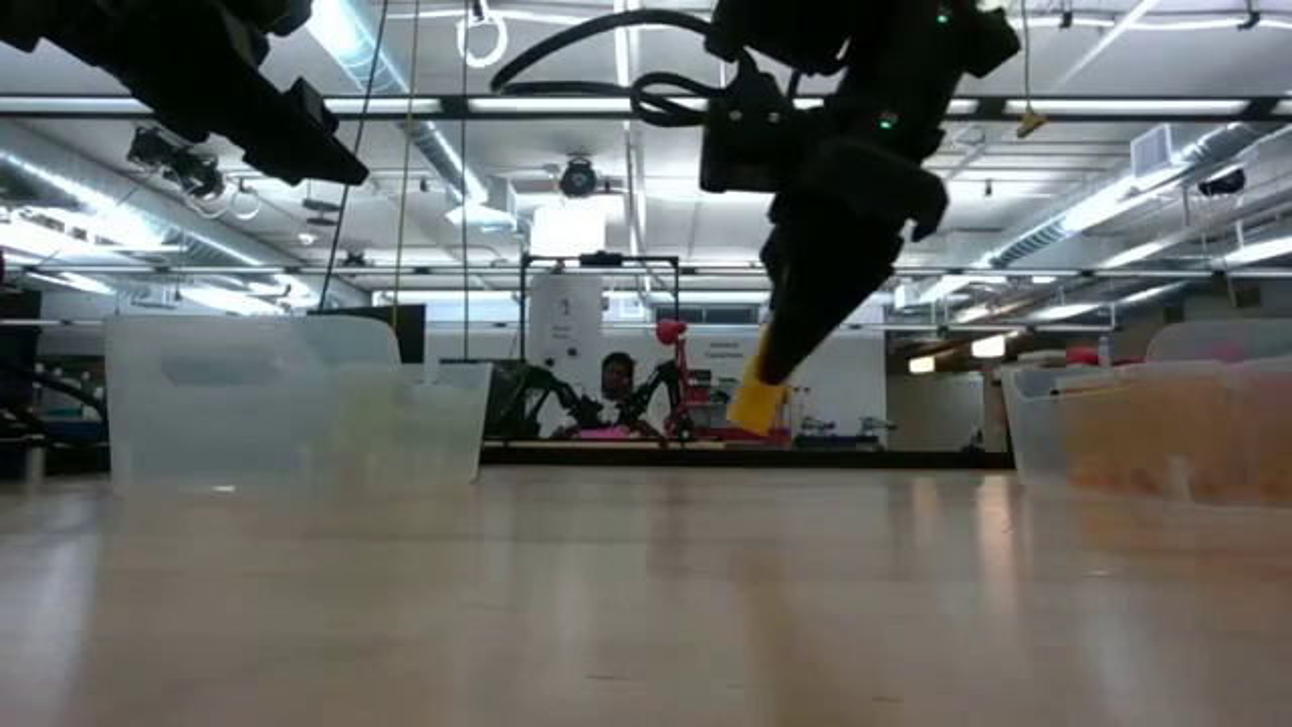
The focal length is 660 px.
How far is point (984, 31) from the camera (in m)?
0.329
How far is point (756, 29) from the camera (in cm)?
33.2
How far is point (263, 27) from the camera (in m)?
0.376
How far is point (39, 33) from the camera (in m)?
0.261
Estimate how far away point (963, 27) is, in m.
0.320
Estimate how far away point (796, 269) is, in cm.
31.7
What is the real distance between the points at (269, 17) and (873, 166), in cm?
34.5
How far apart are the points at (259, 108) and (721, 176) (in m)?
0.231
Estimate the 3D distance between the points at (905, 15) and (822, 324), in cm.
15.6
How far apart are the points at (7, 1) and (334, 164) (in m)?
0.186
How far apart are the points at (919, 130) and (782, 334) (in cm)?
11.9
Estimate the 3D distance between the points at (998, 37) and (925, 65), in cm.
4.7
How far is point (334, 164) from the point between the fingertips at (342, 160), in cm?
2.4
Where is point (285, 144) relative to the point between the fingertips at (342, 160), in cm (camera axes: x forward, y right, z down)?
-2.1, -1.8, -0.1
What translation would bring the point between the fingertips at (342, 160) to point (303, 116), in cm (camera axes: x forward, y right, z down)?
-2.5, -0.7, -1.4
